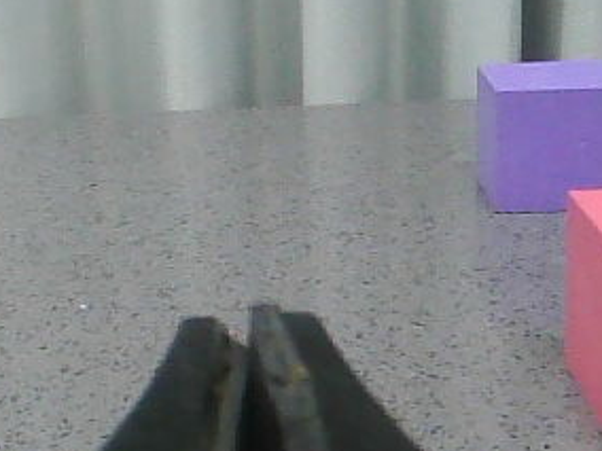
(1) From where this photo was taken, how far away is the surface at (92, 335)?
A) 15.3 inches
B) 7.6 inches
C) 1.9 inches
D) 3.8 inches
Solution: A
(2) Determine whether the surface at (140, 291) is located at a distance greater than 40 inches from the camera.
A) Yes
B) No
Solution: B
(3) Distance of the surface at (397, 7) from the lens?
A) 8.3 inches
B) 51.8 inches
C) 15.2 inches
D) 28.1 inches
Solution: D
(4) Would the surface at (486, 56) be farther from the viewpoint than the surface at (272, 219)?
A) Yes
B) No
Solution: A
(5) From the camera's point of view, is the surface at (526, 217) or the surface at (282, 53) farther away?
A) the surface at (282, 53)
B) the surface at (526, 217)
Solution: A
